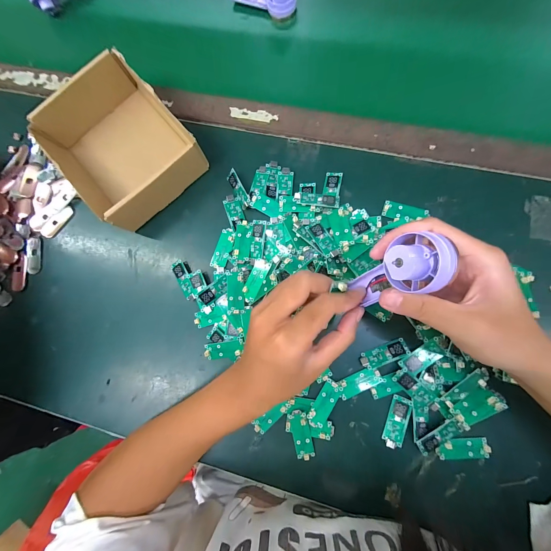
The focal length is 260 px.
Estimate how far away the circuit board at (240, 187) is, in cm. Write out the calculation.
Edges: (230, 171), (249, 206)
Real size ~ 4.9 cm
Size in pixels = sqrt((249 - 230)**2 + (206 - 171)**2) = 40 px
Distance from the camera = focal length * real size / size in pixels = 260 * 4.9 / 40 = 31.9 cm
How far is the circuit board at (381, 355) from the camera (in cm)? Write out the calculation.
Edges: (361, 364), (407, 346)
Real size ~ 5.4 cm
Size in pixels = sqrt((407 - 361)**2 + (364 - 346)**2) = 49 px
Distance from the camera = focal length * real size / size in pixels = 260 * 5.4 / 49 = 28.7 cm
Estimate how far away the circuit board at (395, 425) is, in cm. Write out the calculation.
Edges: (404, 397), (389, 448)
Real size ~ 5.6 cm
Size in pixels = sqrt((404 - 389)**2 + (448 - 397)**2) = 53 px
Distance from the camera = focal length * real size / size in pixels = 260 * 5.6 / 53 = 27.5 cm
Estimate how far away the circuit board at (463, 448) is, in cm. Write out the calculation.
Edges: (435, 450), (491, 448)
Real size ~ 5.7 cm
Size in pixels = sqrt((491 - 435)**2 + (450 - 448)**2) = 56 px
Distance from the camera = focal length * real size / size in pixels = 260 * 5.7 / 56 = 26.5 cm
